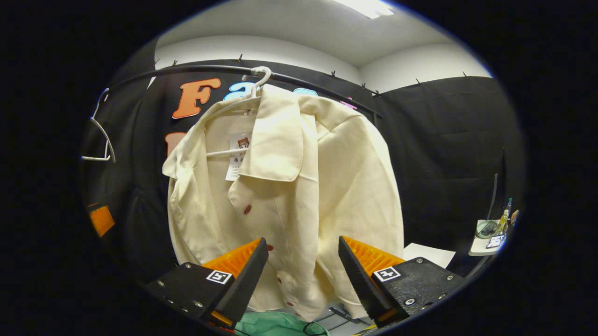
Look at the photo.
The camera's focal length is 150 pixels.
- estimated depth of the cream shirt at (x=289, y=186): 8 in.
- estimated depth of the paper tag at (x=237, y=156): 9 in.
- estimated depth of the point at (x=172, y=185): 8 in.
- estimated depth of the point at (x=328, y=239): 8 in.
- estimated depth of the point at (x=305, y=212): 7 in.
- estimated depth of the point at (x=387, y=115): 50 in.
